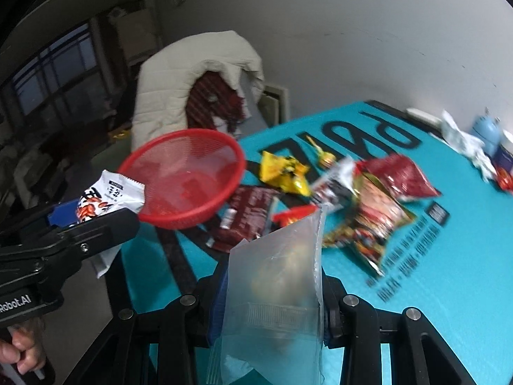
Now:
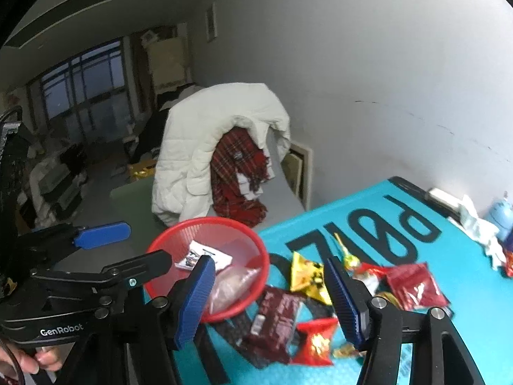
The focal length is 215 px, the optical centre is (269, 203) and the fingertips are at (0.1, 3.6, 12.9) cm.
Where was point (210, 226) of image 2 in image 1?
[182, 140]
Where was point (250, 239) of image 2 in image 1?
[222, 144]
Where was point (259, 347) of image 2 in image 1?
[231, 245]
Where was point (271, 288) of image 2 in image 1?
[243, 185]
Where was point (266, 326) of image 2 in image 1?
[237, 218]
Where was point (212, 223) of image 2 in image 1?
[184, 136]
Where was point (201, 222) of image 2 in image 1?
[172, 137]
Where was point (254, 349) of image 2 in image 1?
[226, 247]
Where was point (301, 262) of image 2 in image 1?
[272, 158]
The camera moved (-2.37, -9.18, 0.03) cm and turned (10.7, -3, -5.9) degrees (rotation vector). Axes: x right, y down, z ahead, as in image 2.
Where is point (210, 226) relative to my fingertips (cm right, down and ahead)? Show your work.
Match in image 1: (182, 140)
Lens distortion: too large to triangulate
Depth by eye ~ 34.3 cm
Right of the camera ~ -9.7 cm
Down from the camera ~ 3.9 cm
Offset = (right, down, depth) - fingertips = (-9.7, 3.9, 34.3) - (0.1, 3.6, 12.9) = (-9.8, 0.3, 21.4) cm
Is that point where the fingertips would close? no
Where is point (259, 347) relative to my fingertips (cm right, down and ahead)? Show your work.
Match in image 1: (231, 245)
Lens distortion: too large to triangulate
Depth by eye ~ 21.7 cm
Right of the camera ~ -1.3 cm
Down from the camera ~ 17.4 cm
Offset = (right, down, depth) - fingertips = (-1.3, 17.4, 21.7) - (0.1, 3.6, 12.9) = (-1.4, 13.8, 8.8) cm
Is that point where the fingertips would close? no
